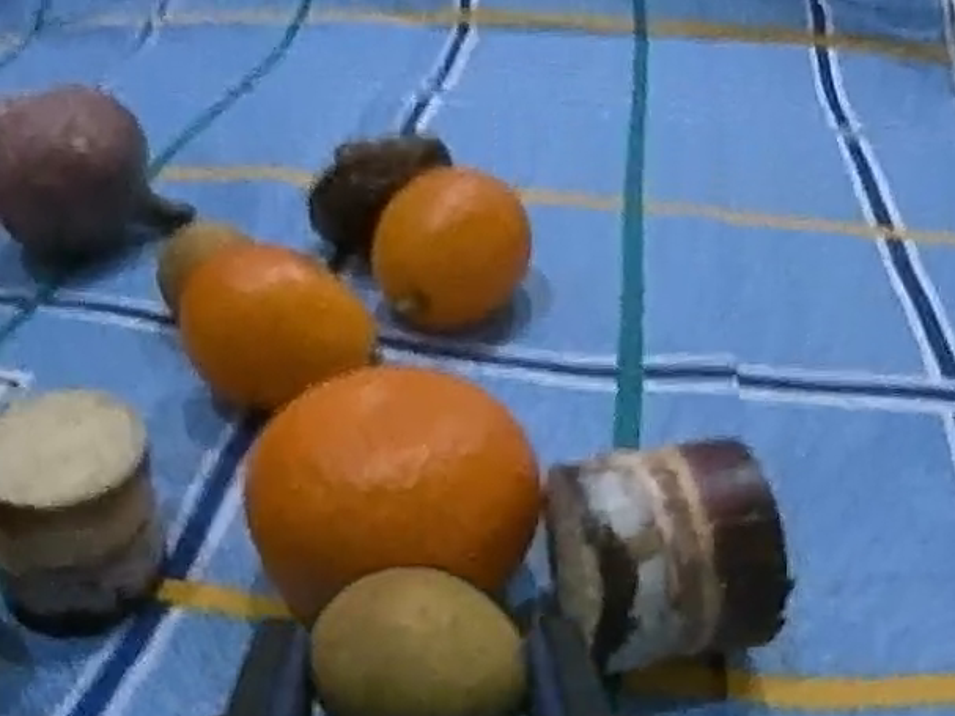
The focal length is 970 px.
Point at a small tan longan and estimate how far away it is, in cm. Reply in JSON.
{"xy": [419, 661], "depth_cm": 10.9}
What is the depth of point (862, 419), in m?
0.188
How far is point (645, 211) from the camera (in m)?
0.267
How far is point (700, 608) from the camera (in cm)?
12.7
